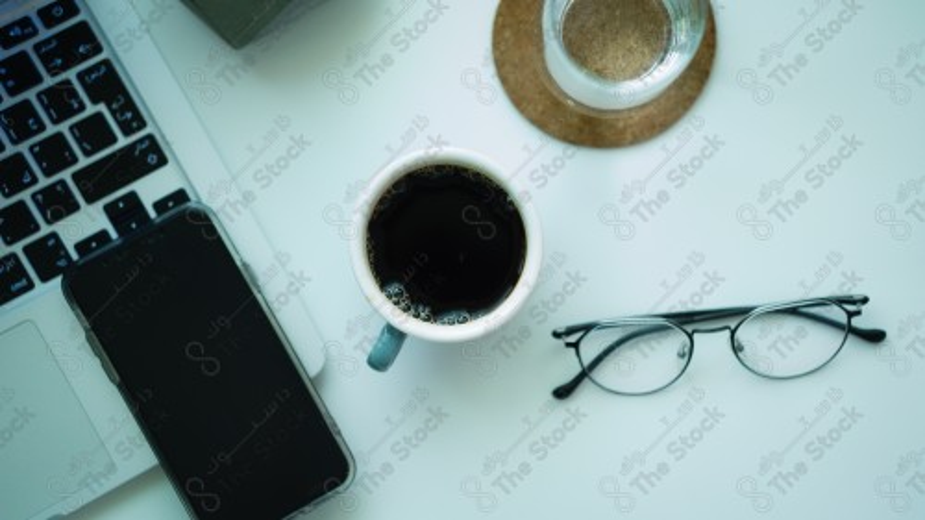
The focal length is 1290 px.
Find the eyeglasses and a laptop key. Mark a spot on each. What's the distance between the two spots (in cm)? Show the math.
Eyeglasses: pixel (750, 343), depth ≈ 59.7 cm
Laptop key: pixel (119, 169), depth ≈ 55.7 cm
Difference across the image ≈ 29.2 cm
Depth difference = 59.7 − 55.7 = 4.0 cm
Distance = √(difference across the image² + depth difference²) = √(29.2² + 4.0²) = 29.5 cm
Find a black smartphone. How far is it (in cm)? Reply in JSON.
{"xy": [208, 371], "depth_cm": 56.3}
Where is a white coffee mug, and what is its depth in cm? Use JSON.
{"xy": [407, 321], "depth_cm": 52.6}
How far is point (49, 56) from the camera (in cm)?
55.4
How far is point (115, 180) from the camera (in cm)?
55.8
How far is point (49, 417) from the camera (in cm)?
56.8
